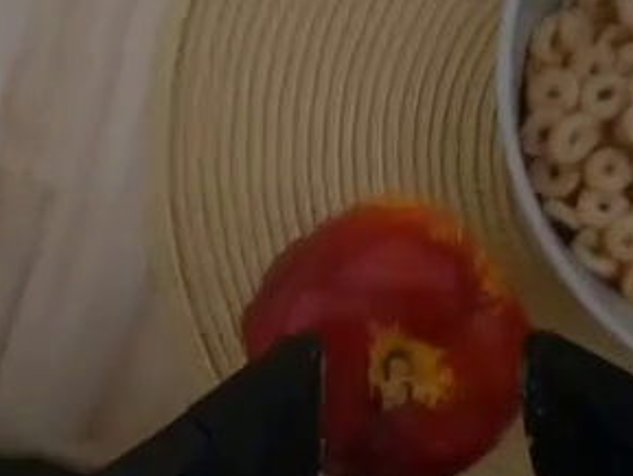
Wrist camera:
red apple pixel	(x=388, y=345)
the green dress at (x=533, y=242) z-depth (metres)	Not in the image.
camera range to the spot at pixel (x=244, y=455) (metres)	0.067
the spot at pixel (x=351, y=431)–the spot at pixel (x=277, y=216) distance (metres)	0.099
